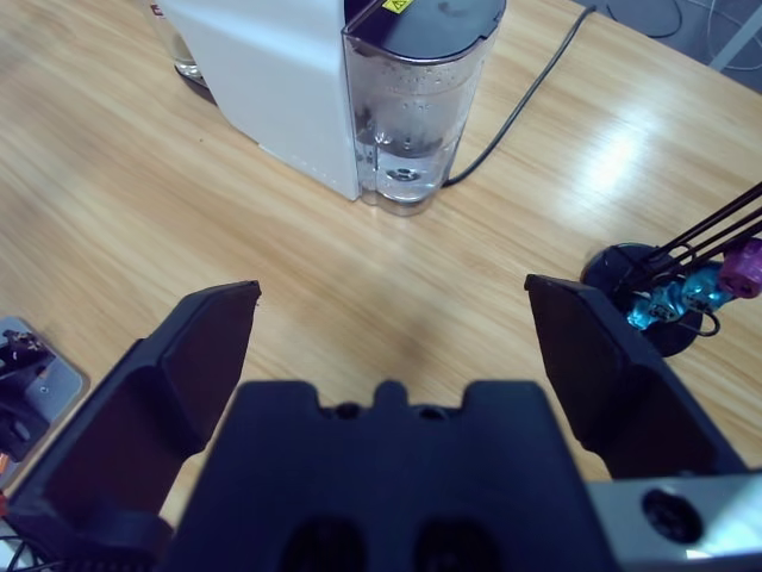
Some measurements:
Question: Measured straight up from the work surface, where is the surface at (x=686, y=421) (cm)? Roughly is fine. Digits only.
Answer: 24

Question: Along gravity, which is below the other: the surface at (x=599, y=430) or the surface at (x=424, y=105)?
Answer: surface at (x=424, y=105)

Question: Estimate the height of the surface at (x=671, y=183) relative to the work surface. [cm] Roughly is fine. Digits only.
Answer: 0

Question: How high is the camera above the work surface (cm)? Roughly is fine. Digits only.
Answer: 31

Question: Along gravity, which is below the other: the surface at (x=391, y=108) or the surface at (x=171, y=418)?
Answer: surface at (x=391, y=108)

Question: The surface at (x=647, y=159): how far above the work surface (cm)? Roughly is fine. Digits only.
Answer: 0

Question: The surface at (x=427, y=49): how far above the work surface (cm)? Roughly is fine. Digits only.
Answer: 17

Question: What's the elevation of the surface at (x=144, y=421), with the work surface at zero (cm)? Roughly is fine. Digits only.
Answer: 23

